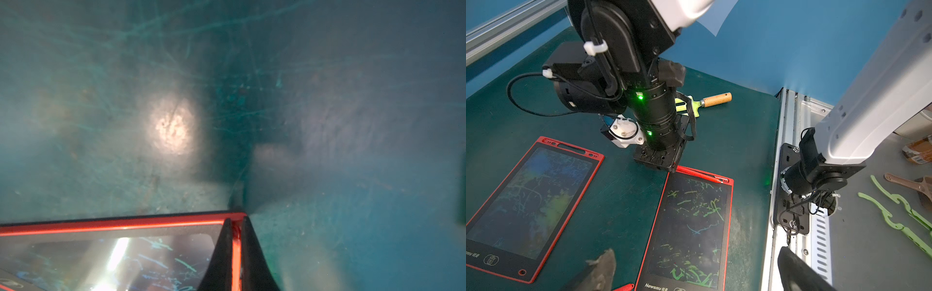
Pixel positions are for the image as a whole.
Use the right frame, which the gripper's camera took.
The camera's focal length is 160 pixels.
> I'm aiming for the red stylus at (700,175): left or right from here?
Right.
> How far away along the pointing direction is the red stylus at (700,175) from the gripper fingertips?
Around 23.7 centimetres.
